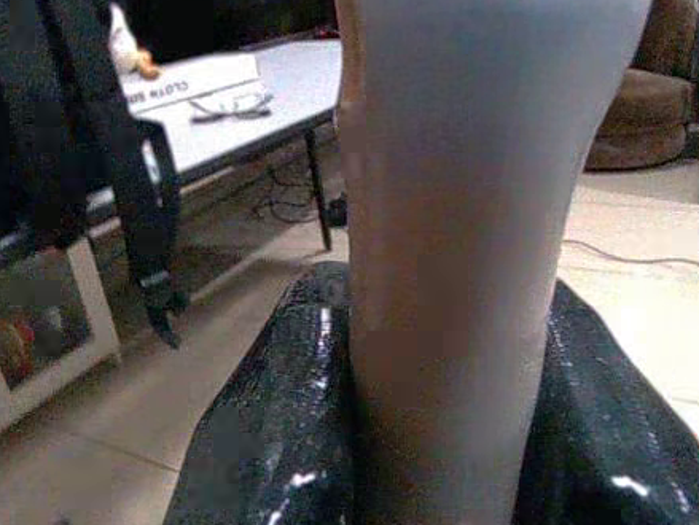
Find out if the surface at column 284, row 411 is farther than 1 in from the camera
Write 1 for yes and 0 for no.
1

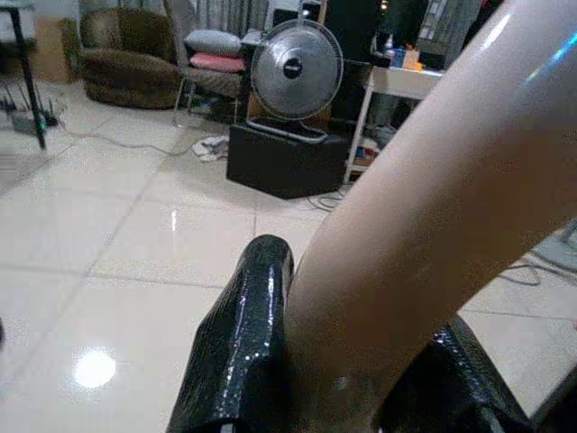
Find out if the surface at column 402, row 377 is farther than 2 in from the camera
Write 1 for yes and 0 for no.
1

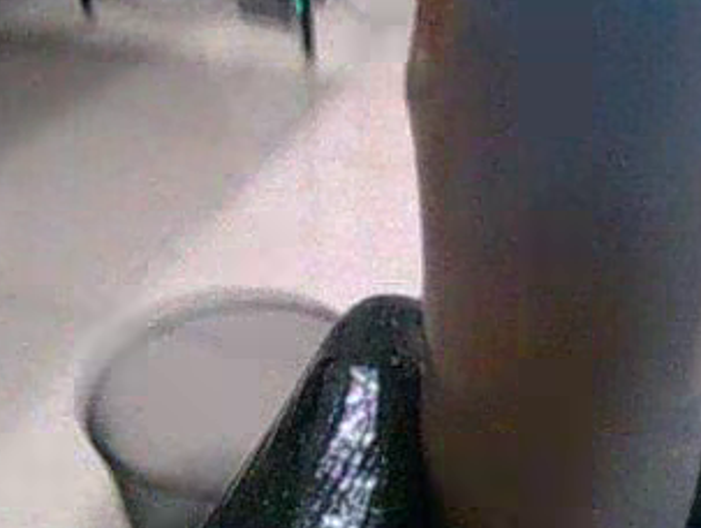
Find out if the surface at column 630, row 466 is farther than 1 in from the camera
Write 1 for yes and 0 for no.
1

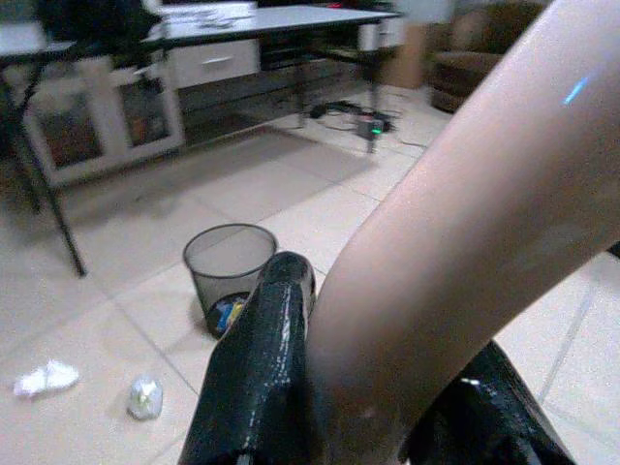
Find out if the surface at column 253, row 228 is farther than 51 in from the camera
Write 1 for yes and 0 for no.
0

